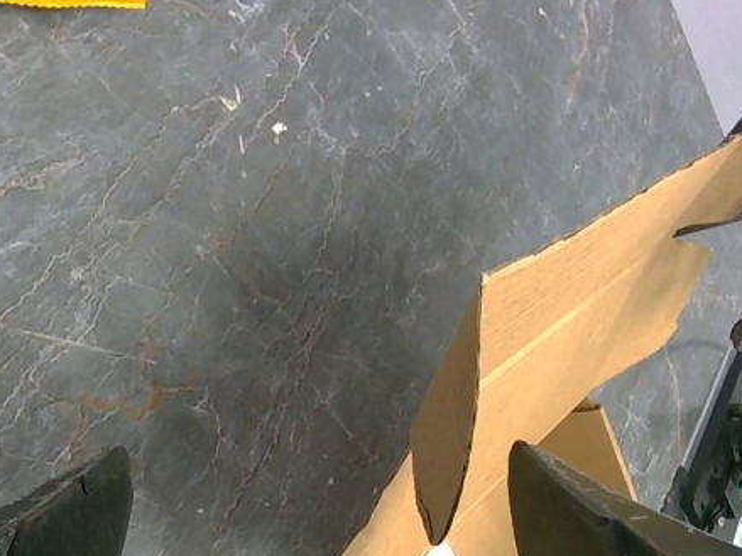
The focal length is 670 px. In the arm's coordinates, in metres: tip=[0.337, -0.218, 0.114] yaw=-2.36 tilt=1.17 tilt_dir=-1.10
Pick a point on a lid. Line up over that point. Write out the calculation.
Lid: pixel (587, 293)
Going straight down, the gripper lands at: (141, 480)
Error right in the picture ≈ 0.092 m
Error up in the picture ≈ 0.055 m
Picture right, in the arm's axes = (cos(yaw), sin(yaw)) = (cos(-2.36), sin(-2.36)) = (-0.710, -0.704)
Picture up, in the arm's axes = (-sin(yaw), cos(yaw)) = (0.704, -0.710)
Move = error right × picture right + error up × picture up = 0.092 × (-0.710, -0.704) + 0.055 × (0.704, -0.710) = (-0.027, -0.104) m
New position = tip + move = (0.337, -0.218) + (-0.027, -0.104) = (0.310, -0.322) m
Length of the move = √((-0.027)² + (-0.104)²) = 0.107 m
Lined up before moving (within 0.02 m)? 0.107 ≥ 0.02, so no
